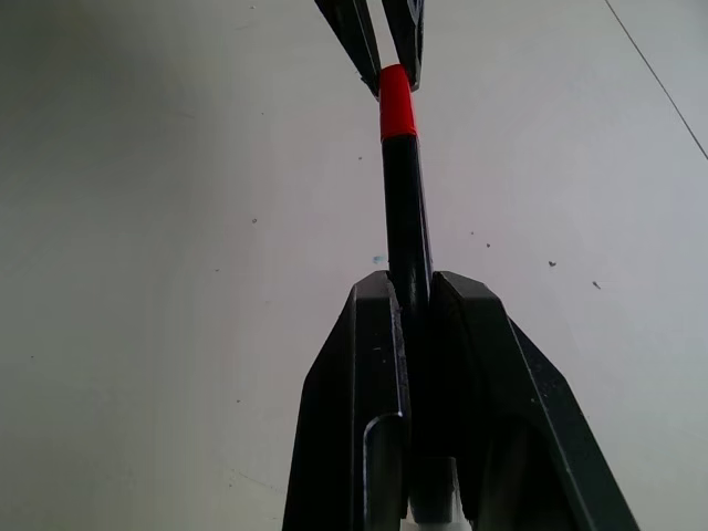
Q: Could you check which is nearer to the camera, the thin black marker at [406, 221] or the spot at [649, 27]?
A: The thin black marker at [406, 221] sits closer.
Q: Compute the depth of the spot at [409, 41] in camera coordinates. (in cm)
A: 12.5 cm or so.
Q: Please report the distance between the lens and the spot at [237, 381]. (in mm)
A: It's roughly 146 mm from the lens.
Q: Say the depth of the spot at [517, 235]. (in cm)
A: It's 18.9 cm away.
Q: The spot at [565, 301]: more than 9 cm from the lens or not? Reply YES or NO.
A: YES.
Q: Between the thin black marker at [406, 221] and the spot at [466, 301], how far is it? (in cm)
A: roughly 2.8 cm
